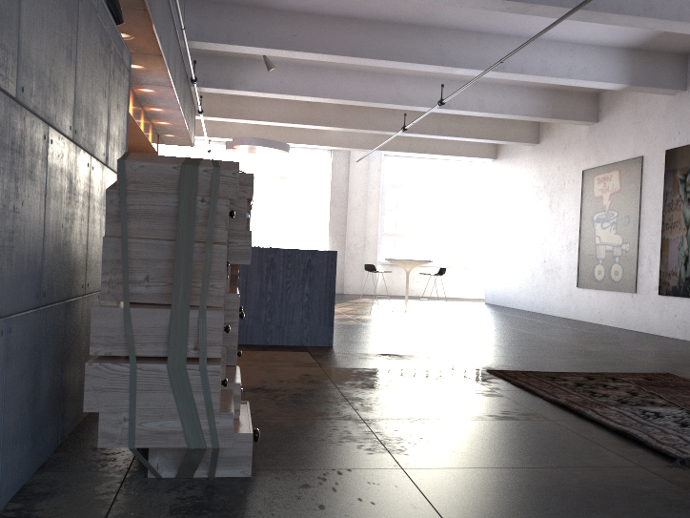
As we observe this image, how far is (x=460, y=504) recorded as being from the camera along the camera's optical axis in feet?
9.95

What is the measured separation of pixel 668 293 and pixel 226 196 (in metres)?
9.71

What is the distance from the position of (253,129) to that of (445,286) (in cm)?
703

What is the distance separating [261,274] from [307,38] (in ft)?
12.4

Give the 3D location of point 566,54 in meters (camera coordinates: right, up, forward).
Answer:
(2.99, 2.76, 11.25)

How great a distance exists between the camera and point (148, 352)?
10.3ft

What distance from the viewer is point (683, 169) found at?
1144 cm

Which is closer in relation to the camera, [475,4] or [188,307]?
[188,307]

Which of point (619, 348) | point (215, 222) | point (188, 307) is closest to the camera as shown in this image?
point (188, 307)

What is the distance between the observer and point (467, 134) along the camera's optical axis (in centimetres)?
1704

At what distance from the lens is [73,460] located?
355 centimetres

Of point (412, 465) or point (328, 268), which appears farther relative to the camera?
point (328, 268)

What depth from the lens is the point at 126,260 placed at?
126 inches

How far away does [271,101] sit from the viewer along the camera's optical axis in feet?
54.2

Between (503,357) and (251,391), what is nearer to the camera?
(251,391)

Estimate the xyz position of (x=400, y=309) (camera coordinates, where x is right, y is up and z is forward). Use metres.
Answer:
(1.05, -0.95, 15.83)

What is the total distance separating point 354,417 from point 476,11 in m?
6.94

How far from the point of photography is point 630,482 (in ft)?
11.2

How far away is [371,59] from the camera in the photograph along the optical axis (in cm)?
1093

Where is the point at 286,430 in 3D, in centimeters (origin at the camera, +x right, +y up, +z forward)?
(-29, -86, 427)

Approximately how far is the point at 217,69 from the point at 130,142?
1919 mm

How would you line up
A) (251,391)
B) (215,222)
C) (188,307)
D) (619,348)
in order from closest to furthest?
(188,307) < (215,222) < (251,391) < (619,348)

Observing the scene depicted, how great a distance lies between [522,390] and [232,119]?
1170cm
